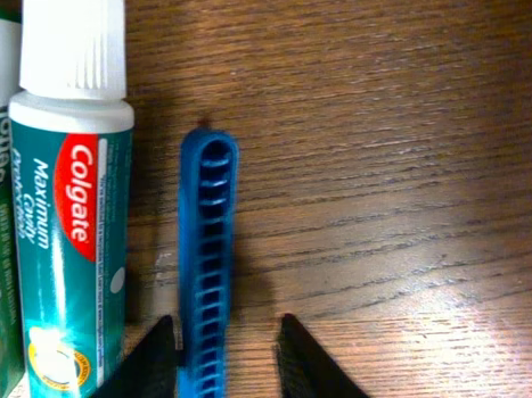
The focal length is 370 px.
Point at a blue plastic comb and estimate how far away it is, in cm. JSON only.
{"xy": [211, 152], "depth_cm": 8.0}
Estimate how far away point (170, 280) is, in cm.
9.8
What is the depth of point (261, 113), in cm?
8.4
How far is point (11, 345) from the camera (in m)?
0.080
